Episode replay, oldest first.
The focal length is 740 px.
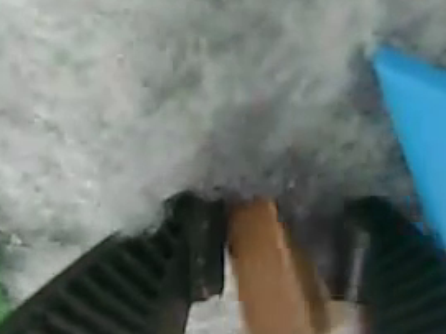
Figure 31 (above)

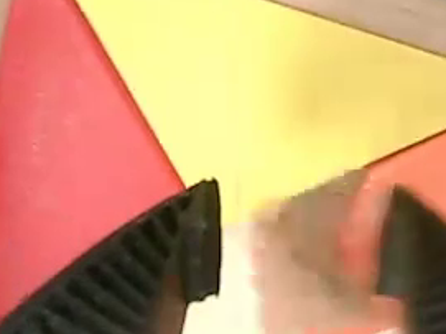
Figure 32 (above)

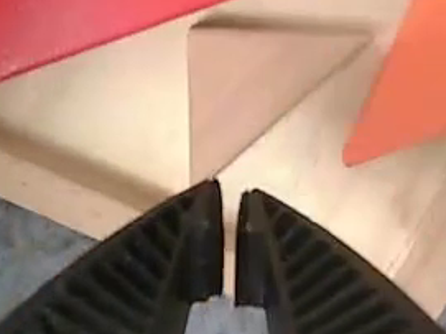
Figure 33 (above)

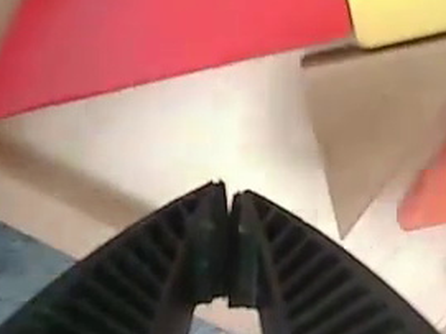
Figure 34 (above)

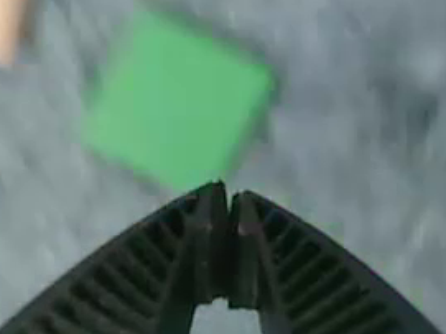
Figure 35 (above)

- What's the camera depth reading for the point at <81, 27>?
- 178mm
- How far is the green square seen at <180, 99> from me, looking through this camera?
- 173mm
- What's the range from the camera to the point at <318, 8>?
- 177mm
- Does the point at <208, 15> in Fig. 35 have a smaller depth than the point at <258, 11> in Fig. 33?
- no
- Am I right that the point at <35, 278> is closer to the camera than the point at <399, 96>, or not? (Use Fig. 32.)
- no
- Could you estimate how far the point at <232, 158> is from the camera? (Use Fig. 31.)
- 116mm
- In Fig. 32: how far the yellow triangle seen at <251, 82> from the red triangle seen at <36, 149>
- 45mm
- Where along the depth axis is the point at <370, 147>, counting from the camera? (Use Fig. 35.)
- 184mm
